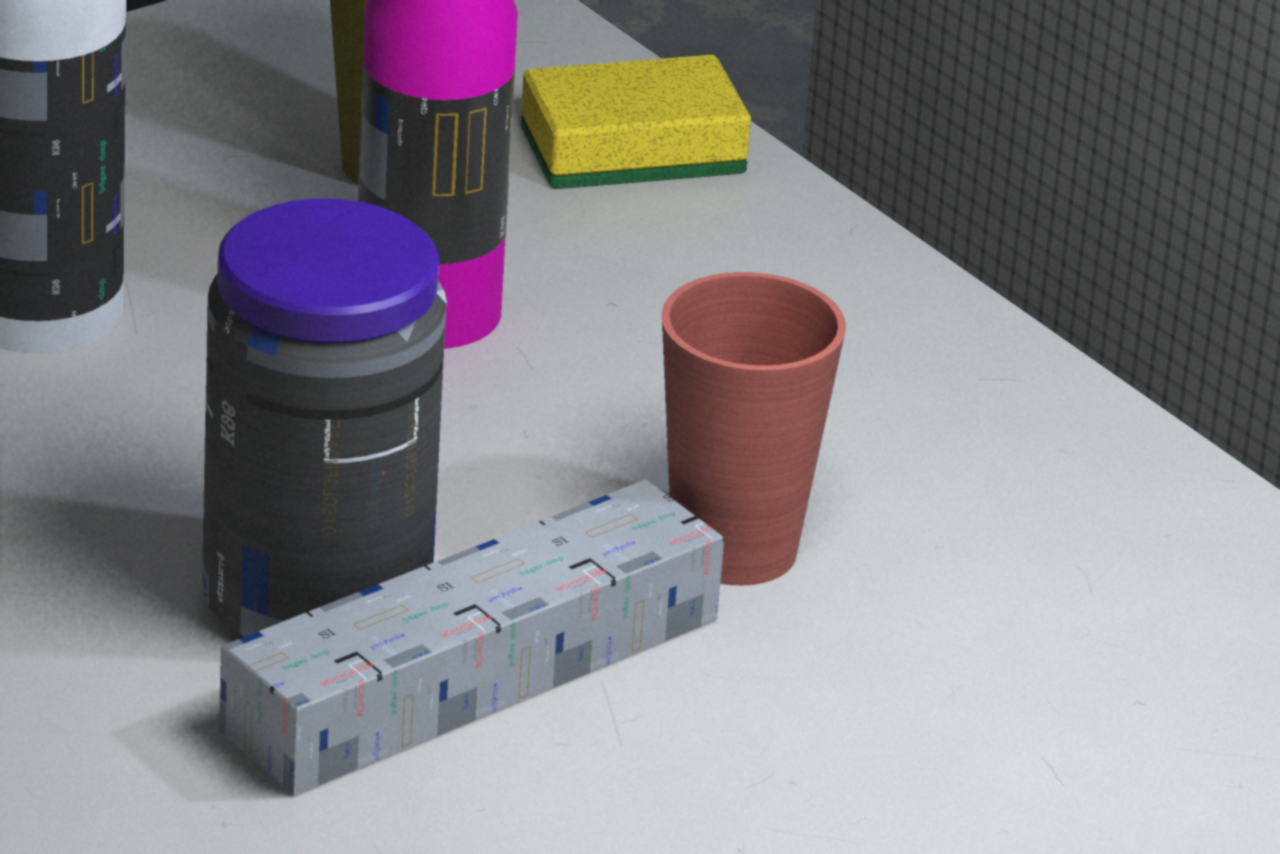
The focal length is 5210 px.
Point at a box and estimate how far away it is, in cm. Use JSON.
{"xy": [468, 635], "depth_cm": 185.9}
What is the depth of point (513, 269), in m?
2.15
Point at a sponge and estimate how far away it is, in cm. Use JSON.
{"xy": [634, 121], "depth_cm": 219.7}
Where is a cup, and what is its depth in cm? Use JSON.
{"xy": [748, 410], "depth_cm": 191.1}
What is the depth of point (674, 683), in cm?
190.8
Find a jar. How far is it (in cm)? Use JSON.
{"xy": [319, 408], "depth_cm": 184.3}
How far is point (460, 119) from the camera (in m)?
2.03
